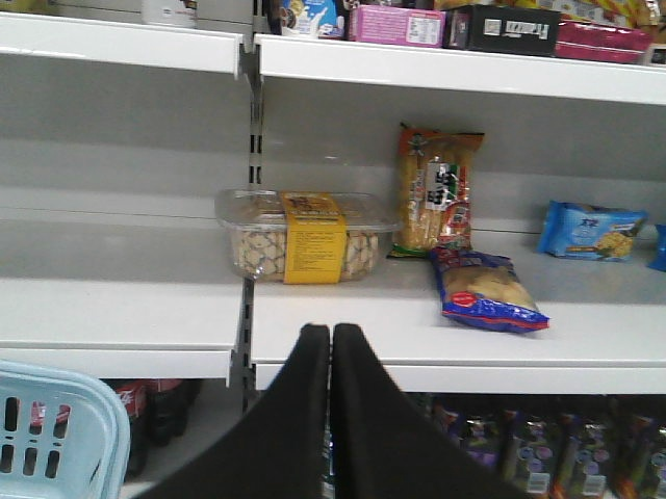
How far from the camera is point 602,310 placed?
0.671 metres

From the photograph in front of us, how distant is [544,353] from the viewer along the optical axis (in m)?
0.557

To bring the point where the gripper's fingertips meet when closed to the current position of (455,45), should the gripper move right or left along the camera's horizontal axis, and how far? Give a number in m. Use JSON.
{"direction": "right", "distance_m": 0.115}

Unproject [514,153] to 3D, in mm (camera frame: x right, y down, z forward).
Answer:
(299, -129, 839)

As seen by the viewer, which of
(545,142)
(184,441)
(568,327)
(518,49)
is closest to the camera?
(518,49)

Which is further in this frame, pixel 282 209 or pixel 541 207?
pixel 541 207

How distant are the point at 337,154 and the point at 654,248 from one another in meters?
0.583

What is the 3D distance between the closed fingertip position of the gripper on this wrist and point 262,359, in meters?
0.403

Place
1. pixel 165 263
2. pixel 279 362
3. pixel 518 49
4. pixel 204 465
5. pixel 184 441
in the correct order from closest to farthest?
pixel 204 465, pixel 518 49, pixel 279 362, pixel 165 263, pixel 184 441

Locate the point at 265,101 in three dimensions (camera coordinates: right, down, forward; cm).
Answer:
(-9.6, -19.7, 77.3)

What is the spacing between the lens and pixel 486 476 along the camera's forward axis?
0.064 m

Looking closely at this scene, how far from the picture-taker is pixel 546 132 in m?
0.832

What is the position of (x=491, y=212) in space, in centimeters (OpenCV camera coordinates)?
(27.3, -3.4, 87.4)

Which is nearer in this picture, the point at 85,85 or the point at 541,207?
the point at 85,85

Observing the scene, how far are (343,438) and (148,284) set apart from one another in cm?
60.4

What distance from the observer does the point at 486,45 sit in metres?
0.452

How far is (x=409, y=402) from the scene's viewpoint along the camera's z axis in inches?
3.32

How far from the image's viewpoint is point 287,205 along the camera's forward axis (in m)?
0.670

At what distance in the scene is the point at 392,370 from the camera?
0.522 meters

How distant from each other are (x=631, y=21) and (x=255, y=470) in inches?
24.30

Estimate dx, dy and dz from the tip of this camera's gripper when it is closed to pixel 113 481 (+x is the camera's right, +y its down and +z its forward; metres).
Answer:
(-0.146, 0.139, 0.231)

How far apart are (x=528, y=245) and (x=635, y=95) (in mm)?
470

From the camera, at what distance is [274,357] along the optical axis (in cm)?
51.1

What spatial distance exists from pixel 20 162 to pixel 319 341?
0.822m

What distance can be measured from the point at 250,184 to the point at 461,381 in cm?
45.3

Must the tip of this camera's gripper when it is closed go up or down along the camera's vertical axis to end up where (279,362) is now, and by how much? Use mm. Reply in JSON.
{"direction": "down", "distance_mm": 98}

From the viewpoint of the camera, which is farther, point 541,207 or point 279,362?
point 541,207
